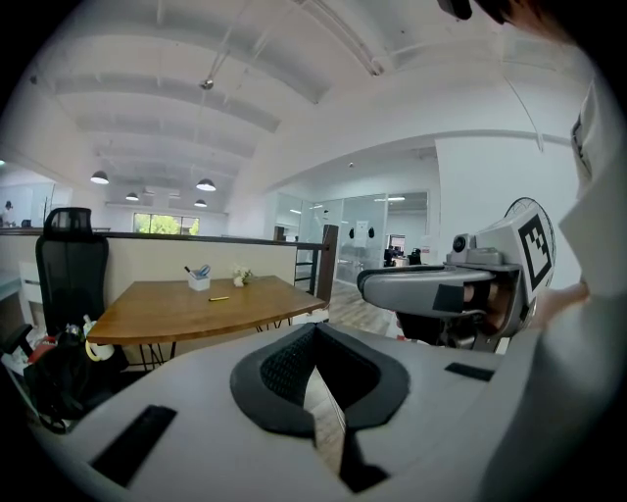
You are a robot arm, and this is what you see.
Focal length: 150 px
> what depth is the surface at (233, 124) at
256.7 cm or so.
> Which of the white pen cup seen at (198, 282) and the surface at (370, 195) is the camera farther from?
Probably the surface at (370, 195).
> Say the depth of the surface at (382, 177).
It's 309.3 cm away.
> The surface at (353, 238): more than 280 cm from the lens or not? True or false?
True
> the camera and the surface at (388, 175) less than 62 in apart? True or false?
False
